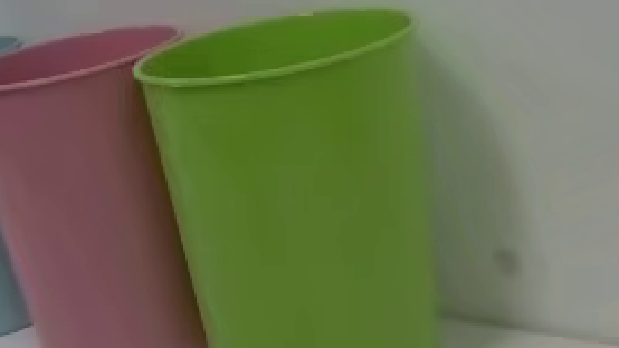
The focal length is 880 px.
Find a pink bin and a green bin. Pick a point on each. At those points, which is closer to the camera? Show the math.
Pink bin: pixel (68, 159), depth ≈ 55.2 cm
Green bin: pixel (298, 188), depth ≈ 46.3 cm
Depths: 46.3 < 55.2
Answer: green bin
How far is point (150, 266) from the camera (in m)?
0.59
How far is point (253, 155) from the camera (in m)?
0.46
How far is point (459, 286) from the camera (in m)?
0.61
